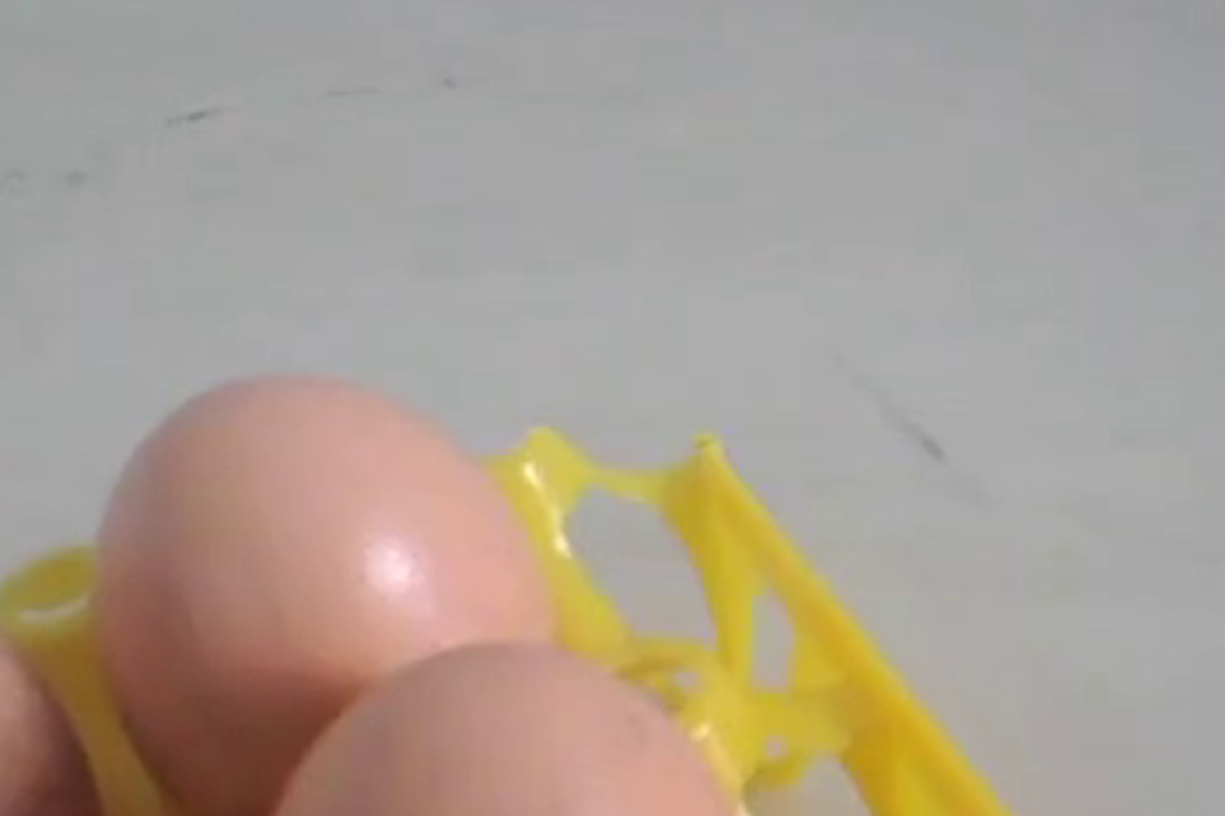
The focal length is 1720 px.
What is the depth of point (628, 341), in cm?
29.3
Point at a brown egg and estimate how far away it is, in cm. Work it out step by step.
Location: (302, 544)
Edge pixels: (113, 696), (464, 452)
Span in the image = sqrt((464 - 113)**2 + (696 - 452)**2) = 427 px
True span ~ 3.9 cm
Distance = focal length * true span / span in the image = 1720 * 3.9 / 427 = 15.7 cm
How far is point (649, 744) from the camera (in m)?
0.133
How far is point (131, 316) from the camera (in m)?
0.310
